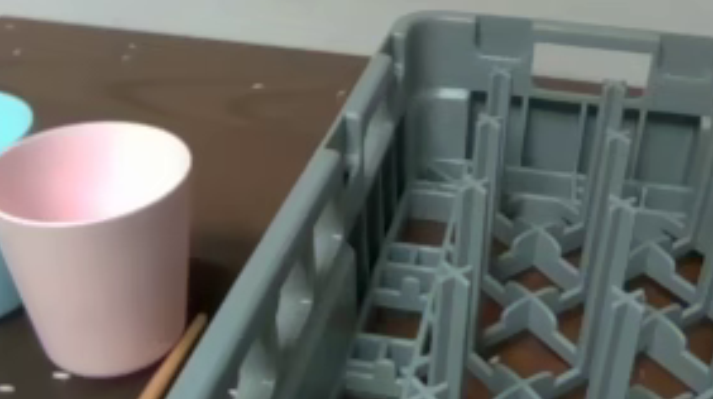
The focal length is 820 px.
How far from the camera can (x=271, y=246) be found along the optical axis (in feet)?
0.826

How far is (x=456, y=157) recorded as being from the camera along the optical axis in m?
0.450

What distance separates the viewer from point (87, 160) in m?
0.345

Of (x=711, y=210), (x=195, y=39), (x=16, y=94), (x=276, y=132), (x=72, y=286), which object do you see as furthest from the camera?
(x=195, y=39)

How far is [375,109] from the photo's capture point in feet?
1.263

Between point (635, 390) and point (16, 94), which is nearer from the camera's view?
point (635, 390)

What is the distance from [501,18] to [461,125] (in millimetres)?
61

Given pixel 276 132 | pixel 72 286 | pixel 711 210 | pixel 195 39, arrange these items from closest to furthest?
pixel 72 286
pixel 711 210
pixel 276 132
pixel 195 39

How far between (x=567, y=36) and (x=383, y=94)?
115mm

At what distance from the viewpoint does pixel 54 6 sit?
2.253ft

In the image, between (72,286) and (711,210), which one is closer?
(72,286)

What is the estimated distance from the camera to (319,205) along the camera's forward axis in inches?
11.07

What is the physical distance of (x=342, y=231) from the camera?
0.315 meters

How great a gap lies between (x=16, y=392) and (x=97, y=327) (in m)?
0.047

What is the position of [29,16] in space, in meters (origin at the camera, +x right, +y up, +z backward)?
(-0.269, 0.152, -0.698)

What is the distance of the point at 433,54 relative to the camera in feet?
1.410

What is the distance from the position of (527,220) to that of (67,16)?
1.472ft

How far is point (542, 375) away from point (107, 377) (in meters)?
0.173

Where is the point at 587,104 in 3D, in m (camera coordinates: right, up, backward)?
(0.123, 0.050, -0.426)

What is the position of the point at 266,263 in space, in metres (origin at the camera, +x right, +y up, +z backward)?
(-0.026, -0.019, -0.244)

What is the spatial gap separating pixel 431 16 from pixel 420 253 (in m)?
0.127

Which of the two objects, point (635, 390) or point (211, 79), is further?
point (211, 79)

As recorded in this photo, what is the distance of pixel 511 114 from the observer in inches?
17.27
